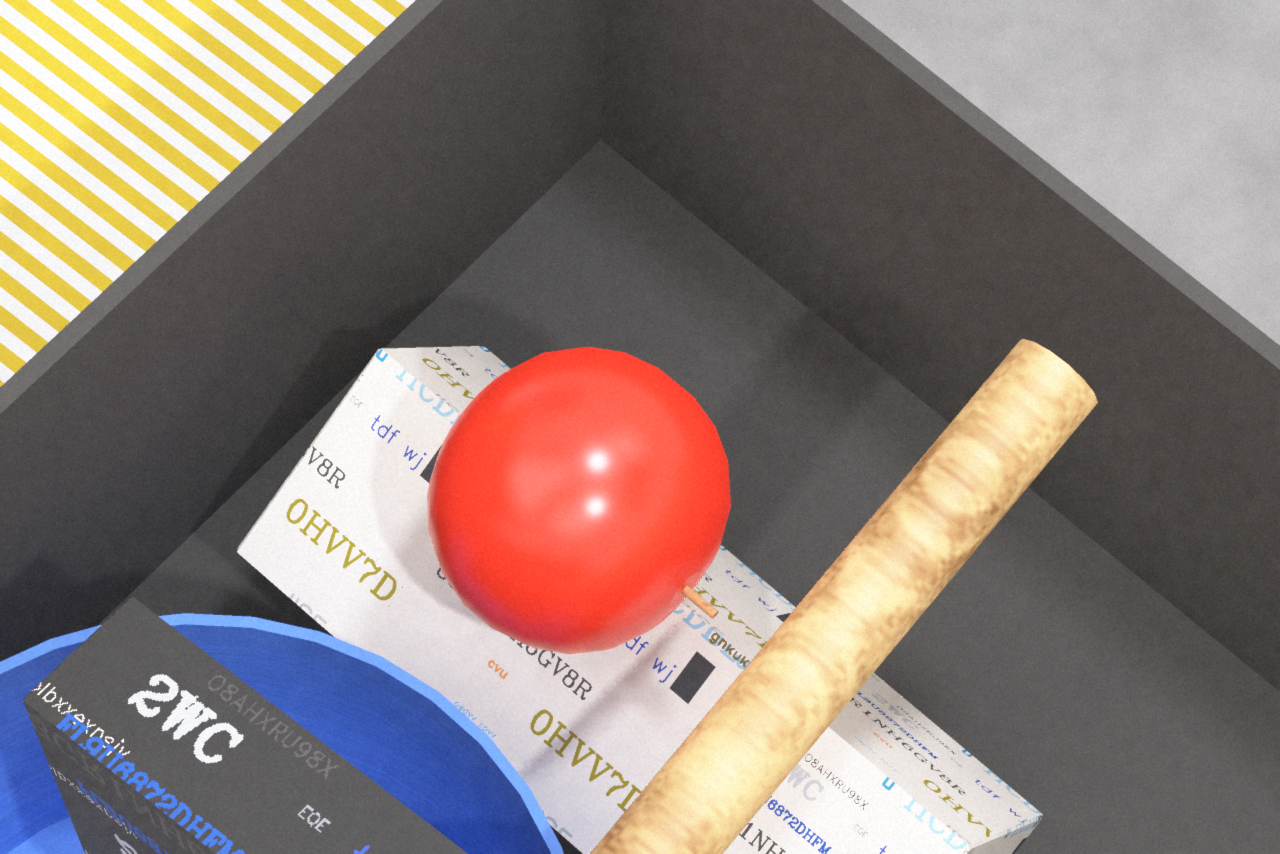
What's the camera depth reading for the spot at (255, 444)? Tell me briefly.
I'd estimate 1.24 metres.
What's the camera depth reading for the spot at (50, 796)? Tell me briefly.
I'd estimate 1.19 metres.
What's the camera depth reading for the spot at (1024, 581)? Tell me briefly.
I'd estimate 1.25 metres.
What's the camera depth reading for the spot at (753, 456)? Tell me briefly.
I'd estimate 1.27 metres.
